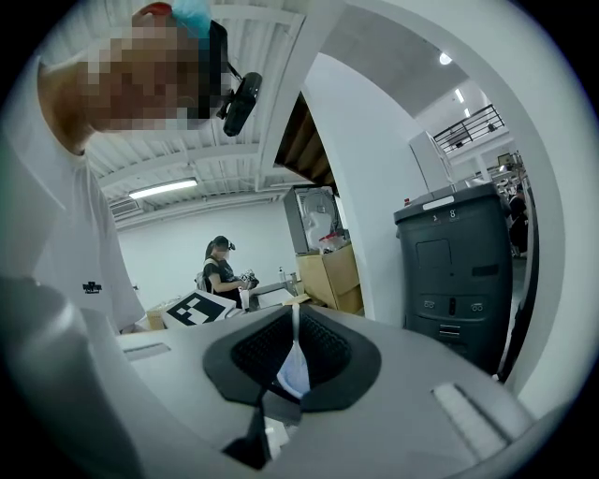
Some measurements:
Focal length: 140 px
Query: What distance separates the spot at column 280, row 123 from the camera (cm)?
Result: roughly 130.4 centimeters
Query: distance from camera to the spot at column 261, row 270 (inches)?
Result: roughly 123.4 inches
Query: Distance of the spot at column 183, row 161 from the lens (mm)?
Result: roughly 1407 millimeters
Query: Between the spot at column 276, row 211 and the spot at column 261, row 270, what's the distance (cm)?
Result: roughly 145.5 centimeters
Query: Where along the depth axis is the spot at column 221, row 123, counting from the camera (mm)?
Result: roughly 1272 millimeters
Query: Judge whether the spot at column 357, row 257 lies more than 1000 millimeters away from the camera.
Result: no
